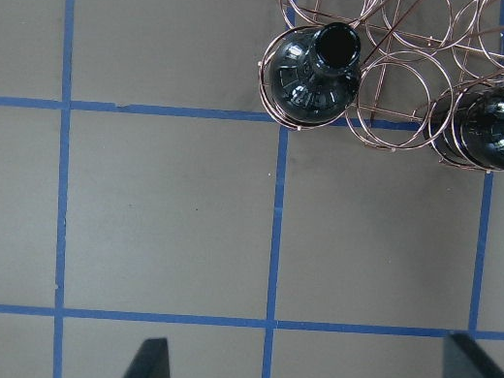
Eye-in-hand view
[request] Depth estimate for the bottle at (x=316, y=62), please. Give it in cm. Format: JSON
[reply] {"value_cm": 25.7}
[request] What lateral and vertical jog brings the TCP onto the line toward the bottle at (x=316, y=62) (cm)? Format: JSON Count right and down as positive.
[reply] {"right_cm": 1.4, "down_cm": -11.6}
